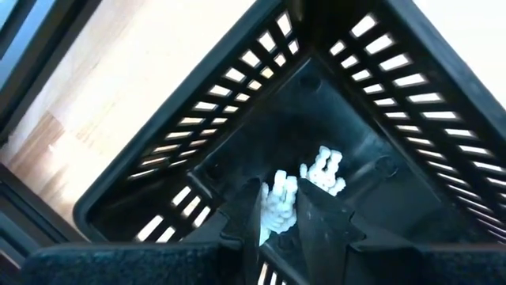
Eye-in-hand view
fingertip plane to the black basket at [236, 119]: 16 mm
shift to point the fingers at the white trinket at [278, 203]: 0 mm left, then 6 mm down
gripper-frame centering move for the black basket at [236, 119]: 18 mm left, then 27 mm up
